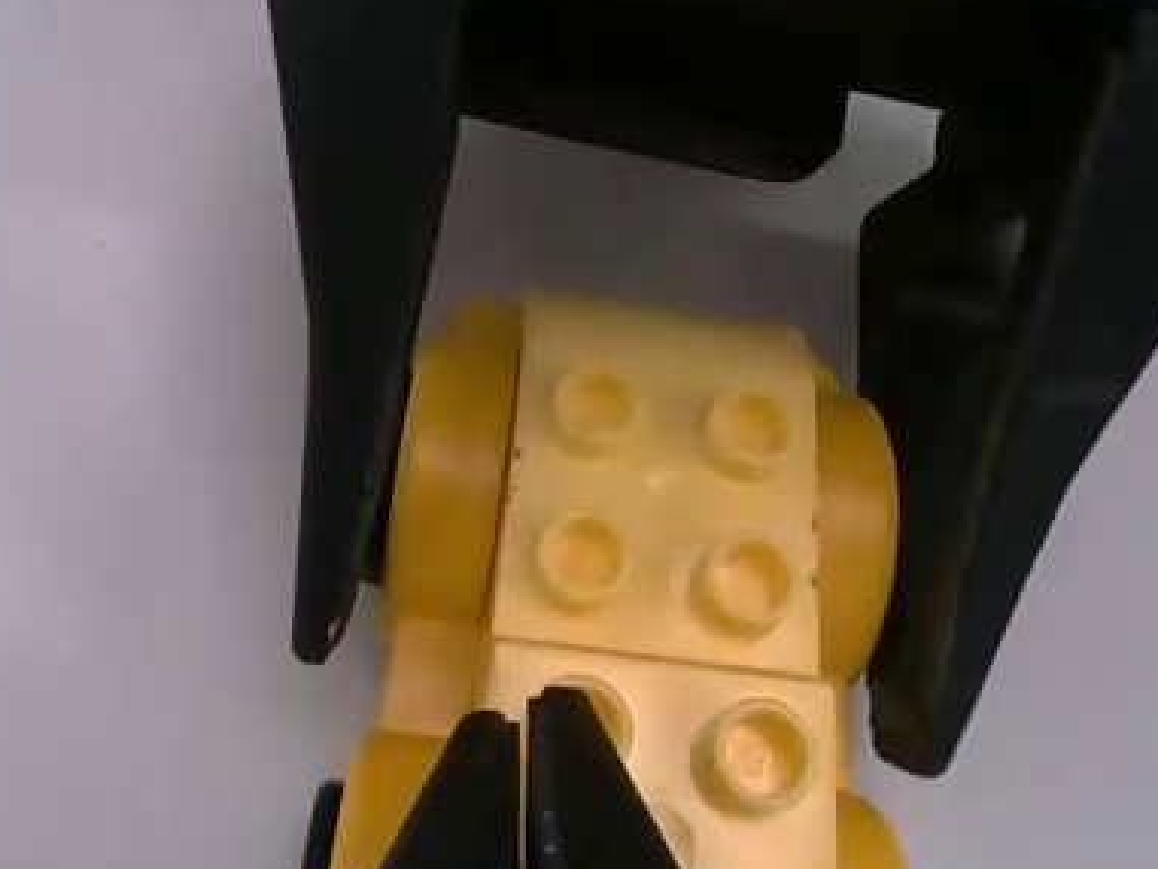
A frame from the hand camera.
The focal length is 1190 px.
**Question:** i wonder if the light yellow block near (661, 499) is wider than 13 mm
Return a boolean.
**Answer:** true

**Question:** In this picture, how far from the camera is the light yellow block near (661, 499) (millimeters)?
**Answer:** 118 mm

